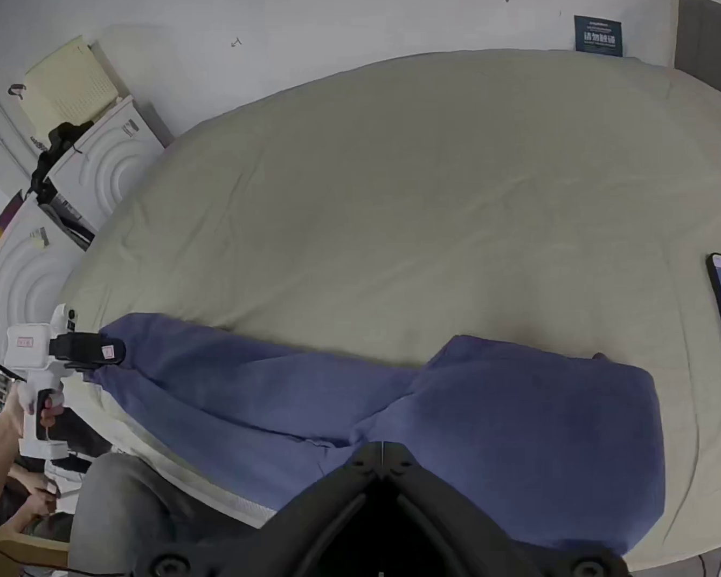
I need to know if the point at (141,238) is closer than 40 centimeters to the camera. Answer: no
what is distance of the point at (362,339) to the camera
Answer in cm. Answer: 27.3
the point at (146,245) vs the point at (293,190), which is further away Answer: point at (146,245)
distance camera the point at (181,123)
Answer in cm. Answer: 128.2
